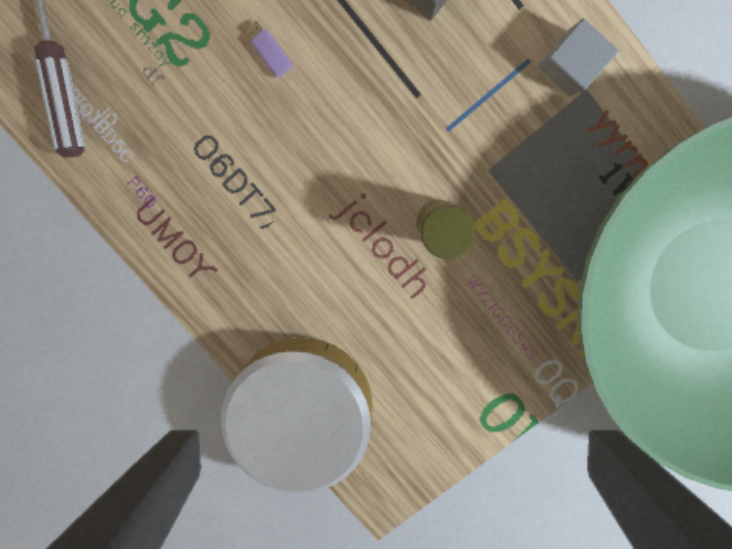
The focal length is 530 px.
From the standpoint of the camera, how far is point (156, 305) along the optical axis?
1.068 ft

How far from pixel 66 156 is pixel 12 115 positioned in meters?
0.046

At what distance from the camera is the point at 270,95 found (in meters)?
0.298

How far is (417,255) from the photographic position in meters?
0.311

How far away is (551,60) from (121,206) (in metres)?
0.255

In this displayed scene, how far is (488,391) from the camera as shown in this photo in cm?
32.6

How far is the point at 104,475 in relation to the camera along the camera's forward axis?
35.0cm

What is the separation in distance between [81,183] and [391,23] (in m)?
0.203

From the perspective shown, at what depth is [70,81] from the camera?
29.7 centimetres

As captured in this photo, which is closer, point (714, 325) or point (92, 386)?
point (714, 325)

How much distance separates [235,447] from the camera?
0.992 ft

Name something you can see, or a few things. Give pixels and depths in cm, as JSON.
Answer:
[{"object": "can", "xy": [298, 415], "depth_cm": 29.7}, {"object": "screwdriver", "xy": [52, 66], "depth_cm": 28.6}, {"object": "block", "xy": [578, 58], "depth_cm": 26.3}, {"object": "plug", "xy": [269, 49], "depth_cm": 28.6}, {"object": "cylinder", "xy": [446, 229], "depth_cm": 25.6}]

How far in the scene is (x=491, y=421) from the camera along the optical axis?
0.329 m

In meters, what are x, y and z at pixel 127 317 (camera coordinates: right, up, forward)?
(-0.147, -0.027, 0.328)

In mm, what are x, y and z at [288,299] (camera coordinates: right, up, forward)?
(-47, -15, 320)

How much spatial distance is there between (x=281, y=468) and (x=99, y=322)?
0.144 metres
